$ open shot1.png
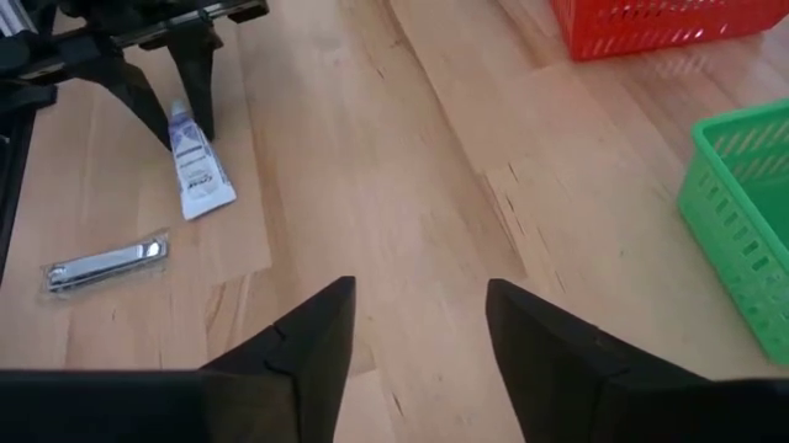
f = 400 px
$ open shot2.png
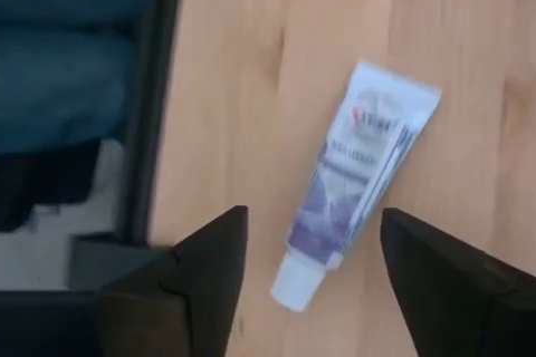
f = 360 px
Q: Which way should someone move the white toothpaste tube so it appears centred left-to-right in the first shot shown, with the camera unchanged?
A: Right.
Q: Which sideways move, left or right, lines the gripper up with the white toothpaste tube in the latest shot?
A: Right.
